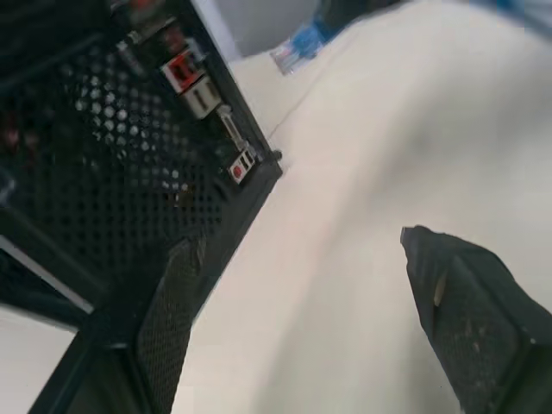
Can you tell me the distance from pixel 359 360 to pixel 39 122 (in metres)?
0.185

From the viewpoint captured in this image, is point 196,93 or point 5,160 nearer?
point 5,160

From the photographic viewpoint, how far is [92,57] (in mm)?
175

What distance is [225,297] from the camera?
0.762ft

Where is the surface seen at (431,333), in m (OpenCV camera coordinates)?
(0.038, 0.031, 0.084)

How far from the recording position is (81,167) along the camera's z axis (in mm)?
168

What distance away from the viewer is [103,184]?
0.178 m

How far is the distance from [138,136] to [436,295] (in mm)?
176

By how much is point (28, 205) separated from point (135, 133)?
0.069m

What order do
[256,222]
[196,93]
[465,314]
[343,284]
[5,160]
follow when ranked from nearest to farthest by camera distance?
[465,314]
[5,160]
[343,284]
[196,93]
[256,222]

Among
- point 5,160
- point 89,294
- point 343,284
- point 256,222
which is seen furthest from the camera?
point 256,222

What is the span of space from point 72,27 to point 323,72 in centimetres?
34.3

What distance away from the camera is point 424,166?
237 mm

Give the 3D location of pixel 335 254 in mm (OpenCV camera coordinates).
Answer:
(38, 29, 216)

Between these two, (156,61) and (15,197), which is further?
(156,61)

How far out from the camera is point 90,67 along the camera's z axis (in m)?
0.174

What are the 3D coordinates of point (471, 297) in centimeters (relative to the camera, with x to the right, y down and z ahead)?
(3.8, 1.7, 6.6)

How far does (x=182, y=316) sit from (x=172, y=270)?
0.044 ft

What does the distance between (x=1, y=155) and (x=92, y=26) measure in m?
0.083

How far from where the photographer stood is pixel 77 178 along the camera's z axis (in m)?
0.166

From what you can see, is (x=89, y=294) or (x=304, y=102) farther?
(x=304, y=102)

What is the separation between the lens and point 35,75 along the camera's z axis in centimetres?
15.3

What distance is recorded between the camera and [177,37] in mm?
222
